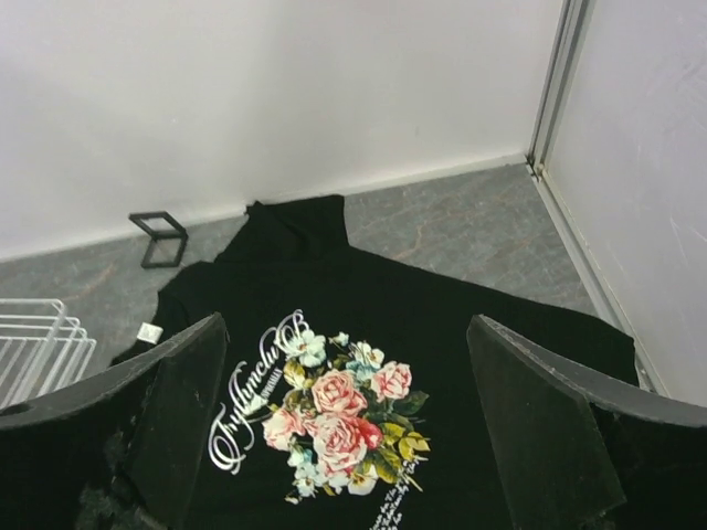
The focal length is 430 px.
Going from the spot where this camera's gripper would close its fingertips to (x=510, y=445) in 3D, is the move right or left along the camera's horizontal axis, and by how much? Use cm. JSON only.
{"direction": "right", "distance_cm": 4.3}

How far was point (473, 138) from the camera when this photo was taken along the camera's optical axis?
0.751 meters

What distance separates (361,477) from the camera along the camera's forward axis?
1.686ft

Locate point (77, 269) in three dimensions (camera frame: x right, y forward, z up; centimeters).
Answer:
(-50.5, 78.9, -0.7)

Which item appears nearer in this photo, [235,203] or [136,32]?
[136,32]

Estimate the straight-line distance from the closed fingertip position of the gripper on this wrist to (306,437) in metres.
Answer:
0.452

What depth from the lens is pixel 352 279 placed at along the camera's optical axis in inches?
26.44

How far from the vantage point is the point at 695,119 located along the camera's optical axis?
418mm

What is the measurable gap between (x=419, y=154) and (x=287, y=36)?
301 mm

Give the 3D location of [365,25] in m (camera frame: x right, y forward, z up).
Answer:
(0.018, 0.572, 0.321)

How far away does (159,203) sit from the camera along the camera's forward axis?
0.780 m

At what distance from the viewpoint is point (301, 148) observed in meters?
0.723

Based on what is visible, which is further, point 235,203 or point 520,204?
point 235,203

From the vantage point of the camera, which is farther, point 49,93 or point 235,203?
point 235,203

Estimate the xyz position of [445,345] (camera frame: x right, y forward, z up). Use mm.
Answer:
(128, 587, -107)

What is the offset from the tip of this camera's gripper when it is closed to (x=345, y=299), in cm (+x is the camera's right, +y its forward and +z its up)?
(-0.7, 50.5, -3.0)

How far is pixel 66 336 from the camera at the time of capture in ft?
2.323

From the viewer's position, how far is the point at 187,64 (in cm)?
58.3

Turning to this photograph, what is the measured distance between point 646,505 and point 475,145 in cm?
76.4

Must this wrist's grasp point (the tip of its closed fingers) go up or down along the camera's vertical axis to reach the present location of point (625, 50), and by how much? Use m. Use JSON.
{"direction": "up", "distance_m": 0.274}

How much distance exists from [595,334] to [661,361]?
0.077 m

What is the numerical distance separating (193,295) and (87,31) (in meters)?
0.388

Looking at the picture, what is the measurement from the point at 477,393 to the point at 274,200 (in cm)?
49.2

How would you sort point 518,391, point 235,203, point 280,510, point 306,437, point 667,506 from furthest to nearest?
point 235,203 > point 306,437 > point 280,510 > point 518,391 > point 667,506

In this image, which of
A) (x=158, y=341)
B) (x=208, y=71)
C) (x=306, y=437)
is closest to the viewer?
(x=306, y=437)

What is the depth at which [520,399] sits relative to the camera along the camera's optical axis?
0.341 feet

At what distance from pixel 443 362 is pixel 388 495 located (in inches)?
6.94
